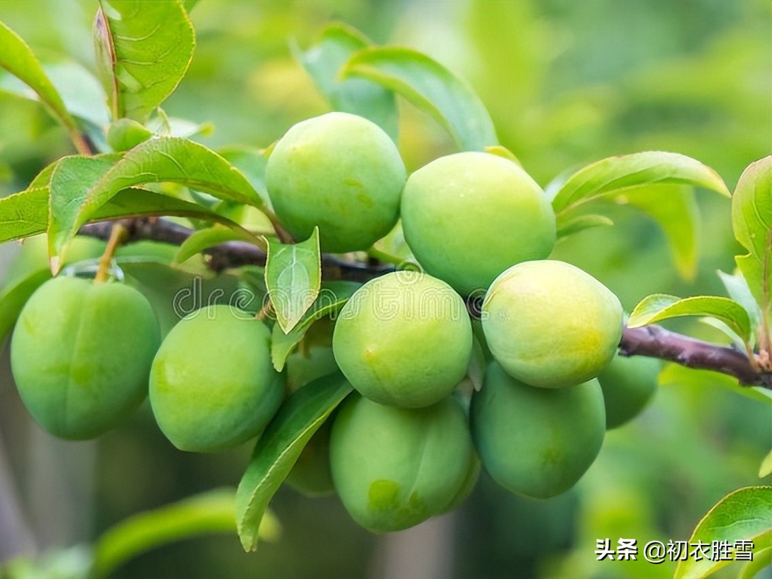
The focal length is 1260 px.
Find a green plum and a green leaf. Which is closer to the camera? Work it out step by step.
Green plum: at (82, 355), depth ≈ 34.3 cm
Green leaf: at (140, 172), depth ≈ 30.4 cm
Depths: 30.4 < 34.3
Closer to the camera: green leaf
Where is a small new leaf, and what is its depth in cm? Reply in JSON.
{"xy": [283, 450], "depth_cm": 31.6}
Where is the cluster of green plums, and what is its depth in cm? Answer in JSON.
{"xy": [367, 338], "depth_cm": 30.6}
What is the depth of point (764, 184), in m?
0.319
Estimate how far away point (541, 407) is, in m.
0.327
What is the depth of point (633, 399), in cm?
36.5
